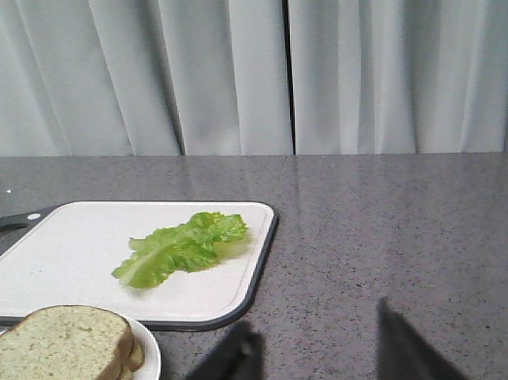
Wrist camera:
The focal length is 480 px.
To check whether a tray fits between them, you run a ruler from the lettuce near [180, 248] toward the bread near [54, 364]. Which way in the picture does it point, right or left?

Left.

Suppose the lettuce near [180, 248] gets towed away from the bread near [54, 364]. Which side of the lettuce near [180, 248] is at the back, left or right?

Left.

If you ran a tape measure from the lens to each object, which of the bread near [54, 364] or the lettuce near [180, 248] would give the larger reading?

The lettuce.

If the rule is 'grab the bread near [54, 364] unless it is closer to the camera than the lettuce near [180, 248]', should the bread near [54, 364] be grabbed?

No.

